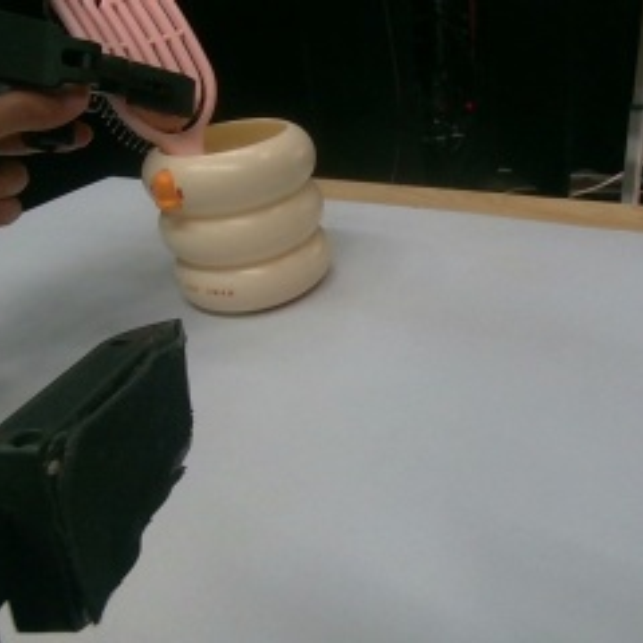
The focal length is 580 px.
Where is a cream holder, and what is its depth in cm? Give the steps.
Location: (239, 199)
Opposite edges: (163, 241), (316, 192)
Size in the image = √((316 - 163)² + (241 - 192)²) = 161 px
Actual size ≈ 9.5 cm
Depth = focal length × actual size / size in the image = 580 × 9.5 / 161 = 34.2 cm
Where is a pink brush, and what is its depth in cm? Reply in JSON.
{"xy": [140, 30], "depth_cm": 33.2}
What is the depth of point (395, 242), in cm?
42.6
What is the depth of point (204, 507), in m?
0.234
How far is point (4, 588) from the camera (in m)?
0.063
